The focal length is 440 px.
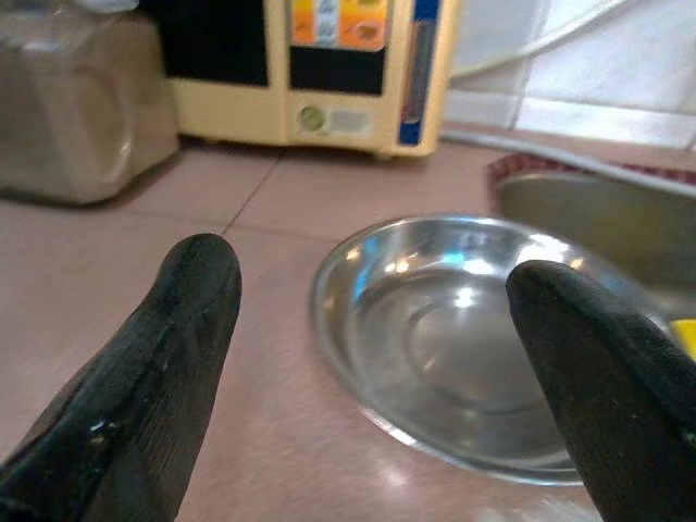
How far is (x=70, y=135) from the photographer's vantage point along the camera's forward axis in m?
0.26

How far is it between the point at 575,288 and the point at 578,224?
0.40 meters

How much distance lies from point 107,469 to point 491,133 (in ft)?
1.57

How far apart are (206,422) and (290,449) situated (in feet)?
0.33

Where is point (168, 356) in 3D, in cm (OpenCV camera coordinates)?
(-2.7, 1.4, 6.3)

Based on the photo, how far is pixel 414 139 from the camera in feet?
1.12

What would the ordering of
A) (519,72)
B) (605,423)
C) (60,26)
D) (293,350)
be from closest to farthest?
(605,423), (293,350), (60,26), (519,72)

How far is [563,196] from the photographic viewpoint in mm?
424

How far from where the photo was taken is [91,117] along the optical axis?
261 mm

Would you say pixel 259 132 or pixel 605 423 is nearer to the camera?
pixel 605 423

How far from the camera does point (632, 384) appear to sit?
6.4 centimetres

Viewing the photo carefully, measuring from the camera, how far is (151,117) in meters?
0.31

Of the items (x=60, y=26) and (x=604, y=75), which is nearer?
(x=60, y=26)

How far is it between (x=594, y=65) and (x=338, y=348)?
1.376ft

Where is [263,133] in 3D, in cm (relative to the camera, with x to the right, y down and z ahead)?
(-6.9, -10.1, 34.6)

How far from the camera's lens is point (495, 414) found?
0.19 metres

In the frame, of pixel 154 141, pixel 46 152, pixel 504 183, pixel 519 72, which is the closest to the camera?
pixel 46 152

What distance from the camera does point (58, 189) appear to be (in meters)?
0.28

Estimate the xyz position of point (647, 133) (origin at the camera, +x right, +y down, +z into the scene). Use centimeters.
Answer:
(32.2, -13.9, 47.1)

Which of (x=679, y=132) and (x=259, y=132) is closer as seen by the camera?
(x=259, y=132)

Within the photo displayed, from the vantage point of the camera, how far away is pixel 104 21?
0.25 m

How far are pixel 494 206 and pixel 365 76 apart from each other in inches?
5.44

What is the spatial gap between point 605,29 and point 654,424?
486 millimetres
